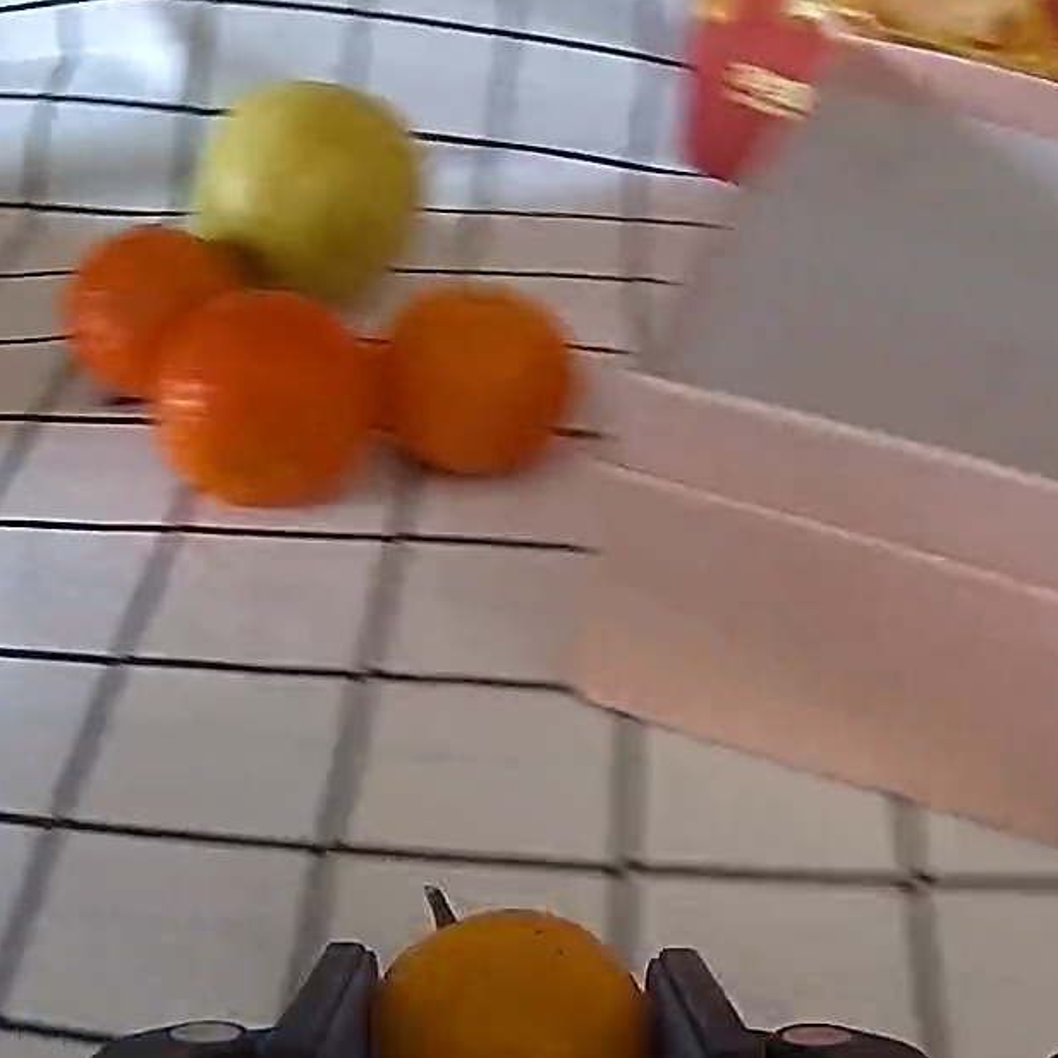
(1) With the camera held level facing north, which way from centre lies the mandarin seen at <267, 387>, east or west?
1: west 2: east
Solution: 1
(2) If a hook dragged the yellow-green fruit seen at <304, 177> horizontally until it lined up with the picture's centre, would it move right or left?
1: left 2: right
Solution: 2
